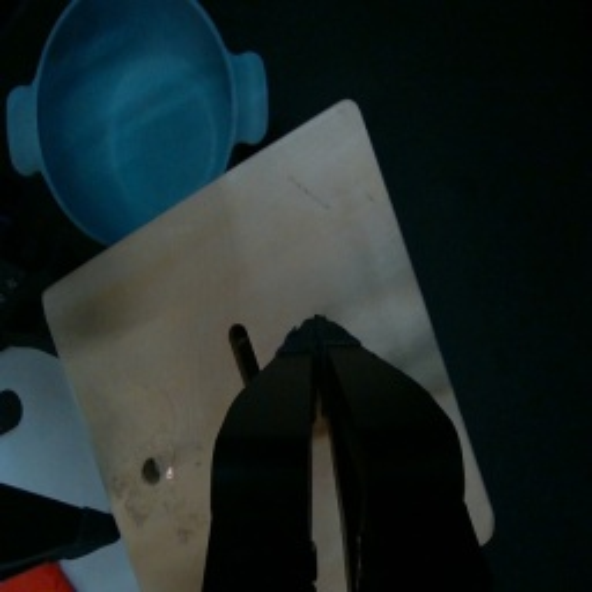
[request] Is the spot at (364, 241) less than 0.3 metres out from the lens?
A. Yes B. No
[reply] A
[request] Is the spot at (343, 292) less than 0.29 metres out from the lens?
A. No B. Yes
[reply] B
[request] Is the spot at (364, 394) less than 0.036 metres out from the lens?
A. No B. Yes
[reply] A
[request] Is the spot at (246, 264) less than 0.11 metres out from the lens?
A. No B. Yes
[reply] A
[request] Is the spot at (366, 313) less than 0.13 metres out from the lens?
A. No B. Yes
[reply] A
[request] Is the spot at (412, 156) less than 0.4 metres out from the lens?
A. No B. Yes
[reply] B
